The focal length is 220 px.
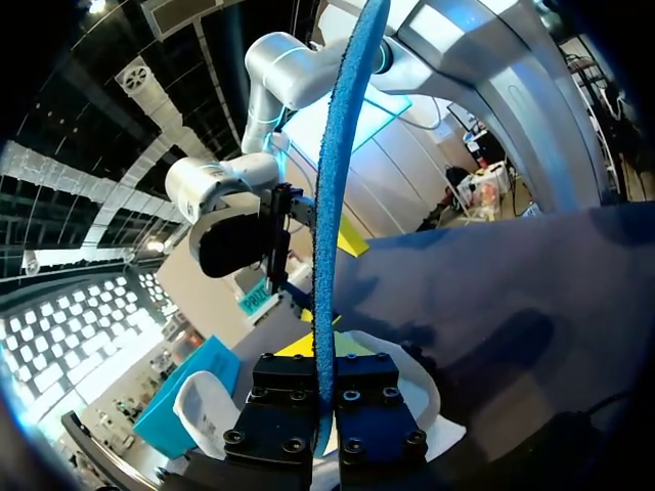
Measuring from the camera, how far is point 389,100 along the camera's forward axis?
59.19 inches

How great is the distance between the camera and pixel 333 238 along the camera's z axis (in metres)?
0.061

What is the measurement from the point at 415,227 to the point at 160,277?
3233 millimetres

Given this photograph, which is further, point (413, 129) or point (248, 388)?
point (413, 129)

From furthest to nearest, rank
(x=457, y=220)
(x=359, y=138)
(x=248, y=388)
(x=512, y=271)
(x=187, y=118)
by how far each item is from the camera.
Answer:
(x=187, y=118) → (x=457, y=220) → (x=359, y=138) → (x=248, y=388) → (x=512, y=271)

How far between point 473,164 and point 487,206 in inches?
32.42

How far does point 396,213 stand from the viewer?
7.707ft

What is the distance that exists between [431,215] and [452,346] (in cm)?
254.5

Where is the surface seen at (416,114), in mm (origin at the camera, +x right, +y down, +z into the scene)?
(1163, -1768, 2218)

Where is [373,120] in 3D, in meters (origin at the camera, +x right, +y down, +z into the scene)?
(0.404, -1.124, 1.591)

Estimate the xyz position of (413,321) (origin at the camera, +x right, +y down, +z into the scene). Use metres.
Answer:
(0.117, 0.095, 0.262)

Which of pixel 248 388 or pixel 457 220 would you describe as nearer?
pixel 248 388

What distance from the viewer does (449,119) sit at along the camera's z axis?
193.5 cm

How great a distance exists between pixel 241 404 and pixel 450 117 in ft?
9.828

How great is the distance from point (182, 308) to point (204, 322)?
0.339 m

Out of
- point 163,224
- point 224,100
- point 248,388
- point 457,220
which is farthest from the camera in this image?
point 163,224

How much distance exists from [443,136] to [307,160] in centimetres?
176.5

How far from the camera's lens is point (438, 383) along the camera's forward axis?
155 millimetres

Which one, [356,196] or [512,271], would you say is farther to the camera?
[356,196]

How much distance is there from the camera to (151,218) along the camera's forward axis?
481.8 cm

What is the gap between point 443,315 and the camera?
0.747ft

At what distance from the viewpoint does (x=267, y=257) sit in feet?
0.783

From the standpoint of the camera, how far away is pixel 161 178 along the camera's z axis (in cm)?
410.8
